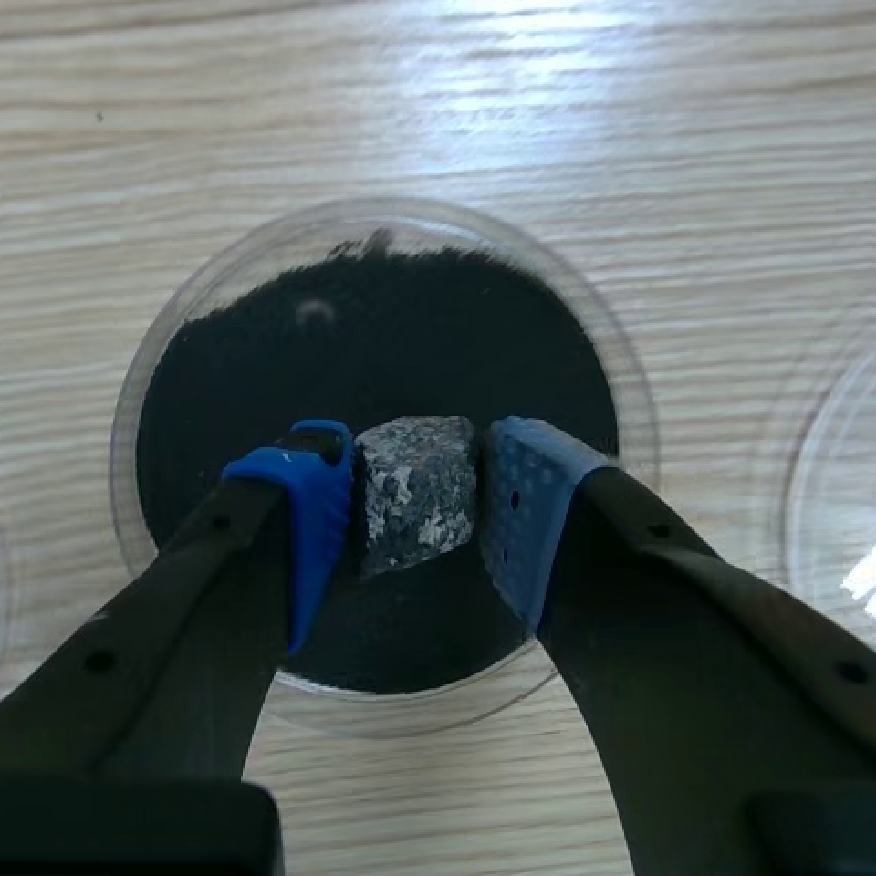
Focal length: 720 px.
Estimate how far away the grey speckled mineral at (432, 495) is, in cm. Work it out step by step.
Actual size ≈ 2.3 cm
Endpoints: (358, 498), (474, 494)
Apparent size = sqrt((474 - 358)^2 + (498 - 494)^2) = 116 px
Depth = focal length * actual size / apparent size = 720 * 2.3 / 116 = 14.3 cm
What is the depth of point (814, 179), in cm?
12.6
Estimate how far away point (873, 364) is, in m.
0.132
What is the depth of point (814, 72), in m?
0.123
